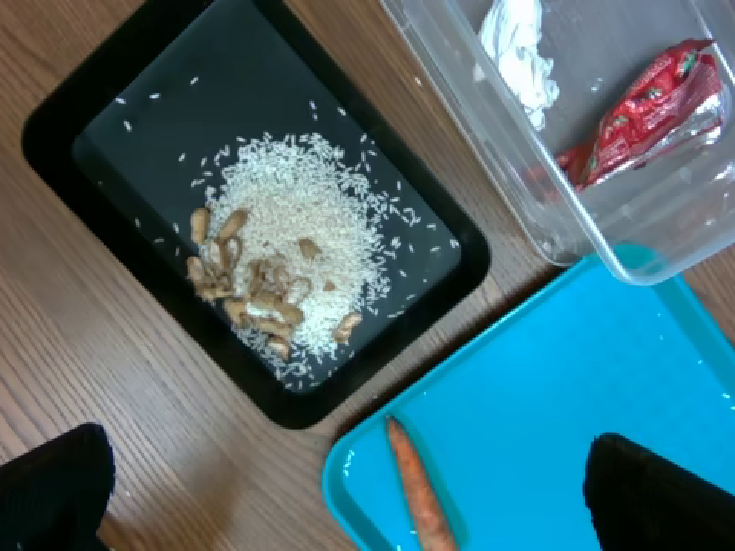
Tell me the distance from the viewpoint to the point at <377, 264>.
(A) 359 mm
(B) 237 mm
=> A
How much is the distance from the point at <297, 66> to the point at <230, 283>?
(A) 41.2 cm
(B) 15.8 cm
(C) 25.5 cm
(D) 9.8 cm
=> B
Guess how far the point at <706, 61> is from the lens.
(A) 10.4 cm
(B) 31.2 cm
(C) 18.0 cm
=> B
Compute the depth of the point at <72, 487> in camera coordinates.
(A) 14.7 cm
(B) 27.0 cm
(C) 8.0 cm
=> C
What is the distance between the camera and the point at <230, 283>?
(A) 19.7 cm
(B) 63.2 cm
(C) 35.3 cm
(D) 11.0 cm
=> C
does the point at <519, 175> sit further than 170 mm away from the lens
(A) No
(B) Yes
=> B
